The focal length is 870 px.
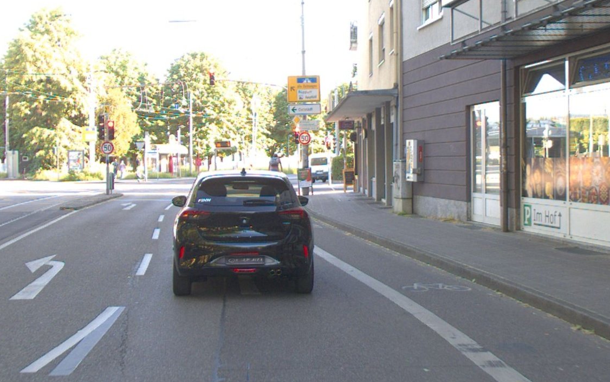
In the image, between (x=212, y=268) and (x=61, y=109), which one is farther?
(x=61, y=109)

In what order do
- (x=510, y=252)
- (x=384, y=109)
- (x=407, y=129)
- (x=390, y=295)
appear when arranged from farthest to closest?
(x=384, y=109) > (x=407, y=129) > (x=510, y=252) > (x=390, y=295)

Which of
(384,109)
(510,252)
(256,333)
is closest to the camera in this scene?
(256,333)

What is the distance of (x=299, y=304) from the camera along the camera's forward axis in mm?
9794

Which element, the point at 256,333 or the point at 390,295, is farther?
the point at 390,295

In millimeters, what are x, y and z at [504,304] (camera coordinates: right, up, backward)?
(2261, -1222, -9856)

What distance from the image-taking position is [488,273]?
11.5 metres

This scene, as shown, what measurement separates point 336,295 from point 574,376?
14.4ft

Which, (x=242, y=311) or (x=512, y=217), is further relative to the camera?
(x=512, y=217)

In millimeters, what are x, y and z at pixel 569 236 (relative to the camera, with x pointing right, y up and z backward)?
(4438, -730, -14556)

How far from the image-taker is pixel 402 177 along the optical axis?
23.2m

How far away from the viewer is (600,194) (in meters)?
13.5

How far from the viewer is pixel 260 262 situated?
977 centimetres

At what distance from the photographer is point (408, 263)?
13.9m

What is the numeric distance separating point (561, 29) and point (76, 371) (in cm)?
882

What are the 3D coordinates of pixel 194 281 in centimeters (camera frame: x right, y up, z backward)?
(-127, -100, -1023)

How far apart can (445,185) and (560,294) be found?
1124cm

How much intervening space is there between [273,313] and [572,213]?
7206mm

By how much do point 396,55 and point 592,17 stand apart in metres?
13.2

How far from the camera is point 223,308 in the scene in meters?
9.54

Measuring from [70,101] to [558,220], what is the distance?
7030 cm

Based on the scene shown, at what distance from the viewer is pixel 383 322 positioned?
346 inches

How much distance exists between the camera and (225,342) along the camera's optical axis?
776 cm
